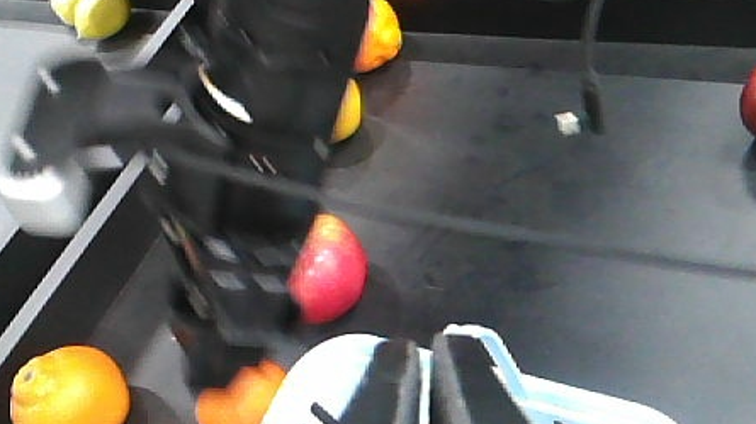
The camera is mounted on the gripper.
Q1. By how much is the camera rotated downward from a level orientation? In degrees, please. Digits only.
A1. 47

